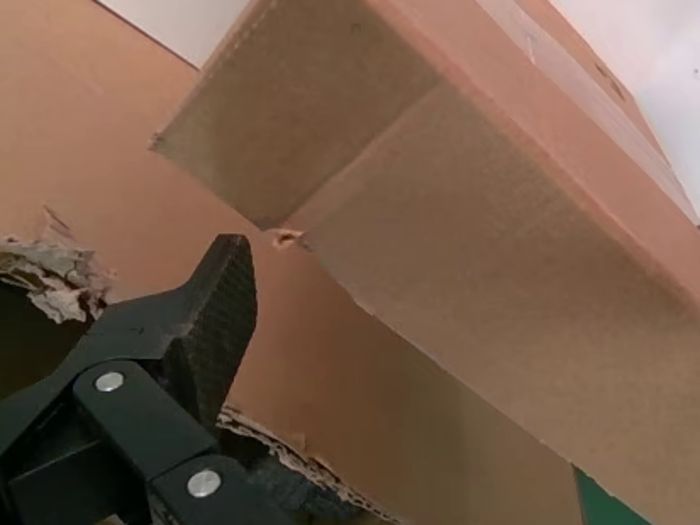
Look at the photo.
Question: Which is nearer to the camera, would you say: the spot at (138, 41) or the spot at (194, 187)?
Answer: The spot at (194, 187) is nearer.

Question: Which has the larger depth value, the spot at (595, 2) or the spot at (448, 491)?
Answer: The spot at (595, 2) is further away.

Question: Work out how far the spot at (502, 117) is from the camera's viewpoint.
Answer: I'd estimate 14.7 centimeters.

Question: Find the real distance, not the image one, between the spot at (578, 339) and the spot at (502, 117).
Answer: About 6.0 centimeters, straight-line.

Question: What's the camera depth reading for the spot at (688, 303)?
Answer: The depth is 16.5 centimeters.

